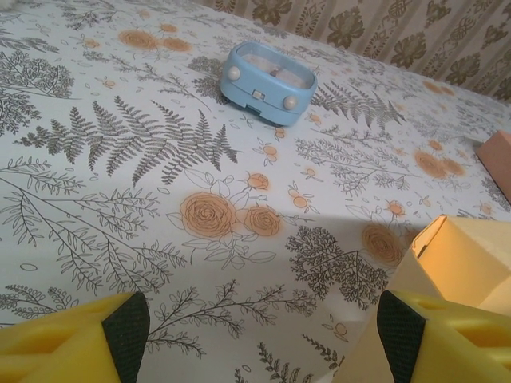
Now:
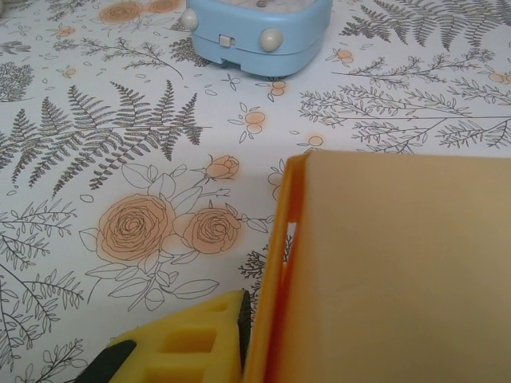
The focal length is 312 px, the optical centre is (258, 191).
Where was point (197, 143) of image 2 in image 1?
[235, 161]
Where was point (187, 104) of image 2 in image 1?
[220, 131]
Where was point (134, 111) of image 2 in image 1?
[179, 128]
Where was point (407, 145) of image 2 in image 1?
[360, 182]
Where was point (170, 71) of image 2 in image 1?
[199, 102]
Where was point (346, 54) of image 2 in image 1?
[316, 118]
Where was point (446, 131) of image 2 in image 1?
[377, 177]
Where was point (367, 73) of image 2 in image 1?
[330, 134]
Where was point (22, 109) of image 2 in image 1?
[74, 107]
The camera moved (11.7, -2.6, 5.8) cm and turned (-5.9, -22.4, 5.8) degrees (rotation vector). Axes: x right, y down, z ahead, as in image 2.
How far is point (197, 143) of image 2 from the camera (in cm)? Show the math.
Same point in image 1: (235, 161)
Lens distortion: small
With the camera's turn undone = (235, 161) rotated by (5.9, 22.4, -5.8) degrees = (356, 122)
Shift in x = 356 - 197 = 159 px
Pixels from centre = 356 - 258 = 98 px
Depth = (focal length * move right - pixels from centre * move ahead) / shift = (312 * 11.7 - 98 * 5.8) / 159 = (3650.4 - 568.4) / 159 = 3082 / 159 = 19.4 cm
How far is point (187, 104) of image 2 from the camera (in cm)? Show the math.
Same point in image 1: (220, 131)
Lens distortion: small
With the camera's turn undone = (220, 131) rotated by (5.9, 22.4, -5.8) degrees = (337, 92)
Shift in x = 337 - 187 = 150 px
Pixels from centre = 337 - 258 = 79 px
Depth = (focal length * move right - pixels from centre * move ahead) / shift = (312 * 11.7 - 79 * 5.8) / 150 = (3650.4 - 458.2) / 150 = 3192.2 / 150 = 21.3 cm
